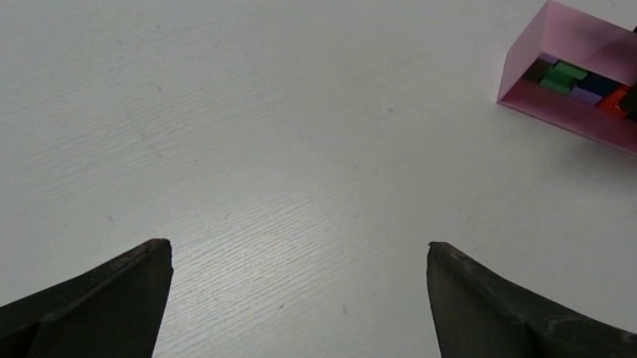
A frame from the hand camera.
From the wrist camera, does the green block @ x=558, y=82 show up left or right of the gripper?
right
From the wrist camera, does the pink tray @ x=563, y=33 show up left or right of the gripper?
right
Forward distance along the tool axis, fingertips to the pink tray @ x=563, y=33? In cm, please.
about 29.4 centimeters
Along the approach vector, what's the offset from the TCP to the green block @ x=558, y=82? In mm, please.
about 282 millimeters
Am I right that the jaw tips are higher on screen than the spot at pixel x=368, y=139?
no
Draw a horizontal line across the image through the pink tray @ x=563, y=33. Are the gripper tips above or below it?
below
